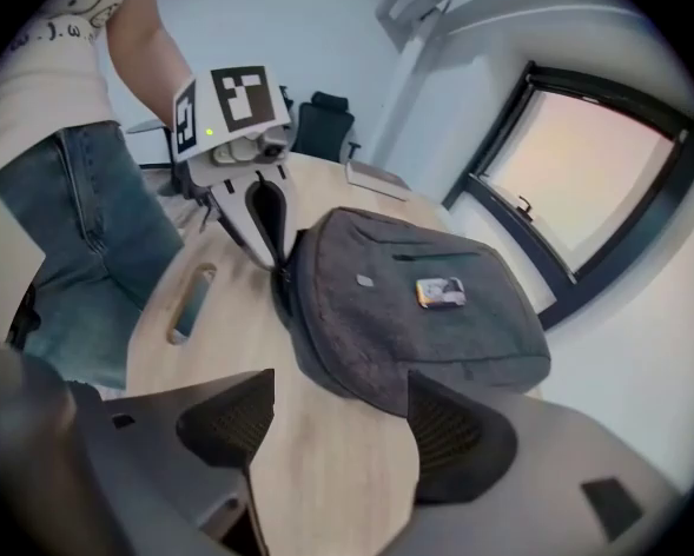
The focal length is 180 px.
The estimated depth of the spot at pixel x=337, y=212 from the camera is 28.4 cm.
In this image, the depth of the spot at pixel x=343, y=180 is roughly 54.6 cm.
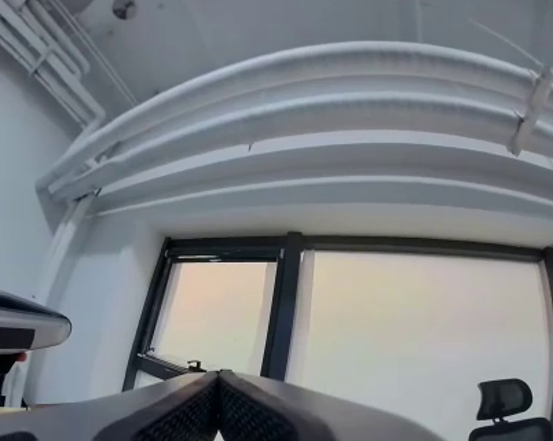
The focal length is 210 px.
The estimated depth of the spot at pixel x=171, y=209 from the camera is 113.8 cm.
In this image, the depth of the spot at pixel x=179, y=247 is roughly 129.9 cm.
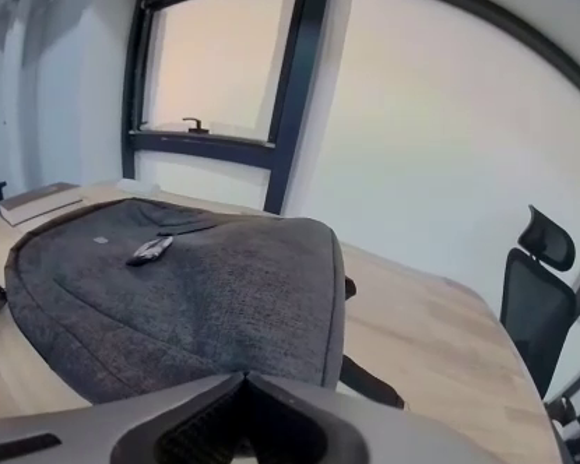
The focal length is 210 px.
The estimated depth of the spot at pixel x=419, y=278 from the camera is 48.3 cm.
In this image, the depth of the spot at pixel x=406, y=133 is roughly 72.6 cm.
